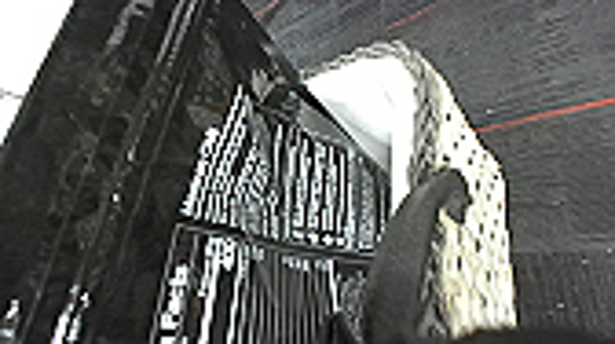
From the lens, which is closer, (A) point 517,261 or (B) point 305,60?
(A) point 517,261

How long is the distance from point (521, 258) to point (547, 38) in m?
0.47

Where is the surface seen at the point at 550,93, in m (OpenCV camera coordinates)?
(0.529, -0.171, 0.665)

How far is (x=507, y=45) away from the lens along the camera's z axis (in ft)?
2.38

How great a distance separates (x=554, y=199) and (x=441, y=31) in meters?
0.49

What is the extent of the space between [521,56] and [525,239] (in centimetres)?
40.1

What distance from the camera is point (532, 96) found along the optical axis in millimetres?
686

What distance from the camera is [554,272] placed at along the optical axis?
61.6 centimetres

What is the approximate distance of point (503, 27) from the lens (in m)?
0.73

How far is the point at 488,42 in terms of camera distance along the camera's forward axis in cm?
75.1

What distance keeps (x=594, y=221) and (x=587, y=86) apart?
10.53 inches

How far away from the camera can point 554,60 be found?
66.9 cm

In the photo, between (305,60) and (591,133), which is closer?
(591,133)

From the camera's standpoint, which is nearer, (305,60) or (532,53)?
(532,53)

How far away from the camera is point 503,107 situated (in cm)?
71.7

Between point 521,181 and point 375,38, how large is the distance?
56.3 cm

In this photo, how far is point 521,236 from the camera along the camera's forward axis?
660 mm

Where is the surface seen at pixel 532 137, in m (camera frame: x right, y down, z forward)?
(0.497, -0.080, 0.675)

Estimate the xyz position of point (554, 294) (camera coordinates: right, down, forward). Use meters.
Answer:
(0.493, 0.231, 0.611)

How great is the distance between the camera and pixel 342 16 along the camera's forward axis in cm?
104.5

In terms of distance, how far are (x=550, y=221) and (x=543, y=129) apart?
190 millimetres
